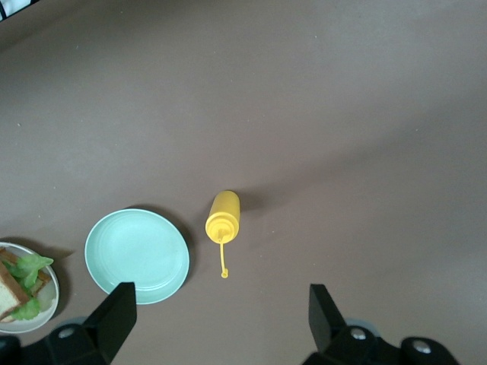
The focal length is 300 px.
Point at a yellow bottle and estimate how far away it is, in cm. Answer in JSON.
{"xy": [224, 218], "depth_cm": 40.8}
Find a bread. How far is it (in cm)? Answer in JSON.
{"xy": [12, 296], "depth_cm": 52.9}
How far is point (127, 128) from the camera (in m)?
0.530
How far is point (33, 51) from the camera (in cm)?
50.2
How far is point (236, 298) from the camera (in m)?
0.604
